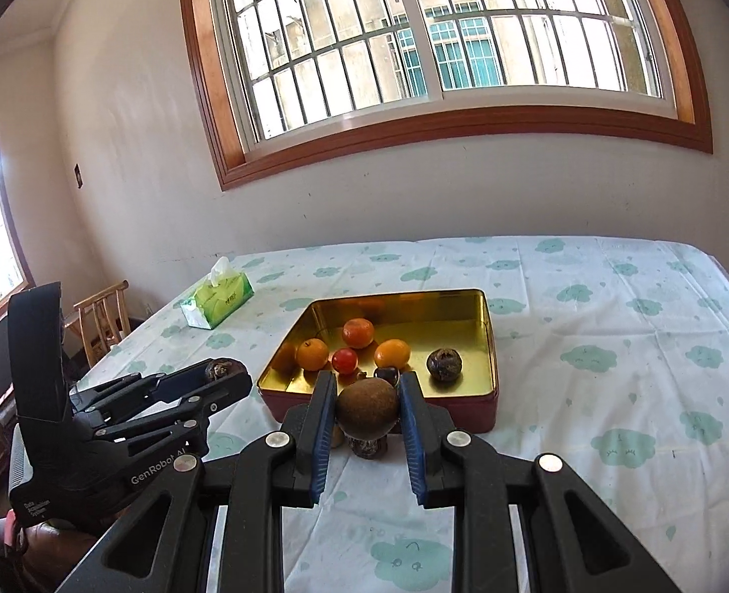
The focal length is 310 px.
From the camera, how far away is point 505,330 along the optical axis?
1.180 ft

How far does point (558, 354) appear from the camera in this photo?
29.7 centimetres

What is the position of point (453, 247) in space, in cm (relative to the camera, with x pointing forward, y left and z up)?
(61.8, -18.5, 10.2)

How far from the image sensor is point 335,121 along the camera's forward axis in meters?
0.83

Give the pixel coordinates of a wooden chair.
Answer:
(100, 317)

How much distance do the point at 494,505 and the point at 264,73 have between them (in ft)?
4.36

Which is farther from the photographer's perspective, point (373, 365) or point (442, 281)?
point (442, 281)

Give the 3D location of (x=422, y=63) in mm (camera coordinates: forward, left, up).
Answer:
(642, -153, 623)

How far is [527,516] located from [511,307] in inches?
15.16

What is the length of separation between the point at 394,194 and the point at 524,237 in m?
0.35

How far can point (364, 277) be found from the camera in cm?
58.6

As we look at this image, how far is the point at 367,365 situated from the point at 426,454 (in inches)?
11.83

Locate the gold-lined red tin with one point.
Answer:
[487,342]

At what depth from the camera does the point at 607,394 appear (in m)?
0.23

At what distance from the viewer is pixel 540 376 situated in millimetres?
281

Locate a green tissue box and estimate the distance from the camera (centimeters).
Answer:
[218, 302], 54.8 centimeters

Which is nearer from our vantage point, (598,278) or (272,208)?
(598,278)

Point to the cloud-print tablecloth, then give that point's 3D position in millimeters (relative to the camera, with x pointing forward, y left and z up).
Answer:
[619, 363], at (253, -287, -73)

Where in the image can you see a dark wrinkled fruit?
[368,447]

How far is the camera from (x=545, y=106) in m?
0.50

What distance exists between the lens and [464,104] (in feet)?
2.16
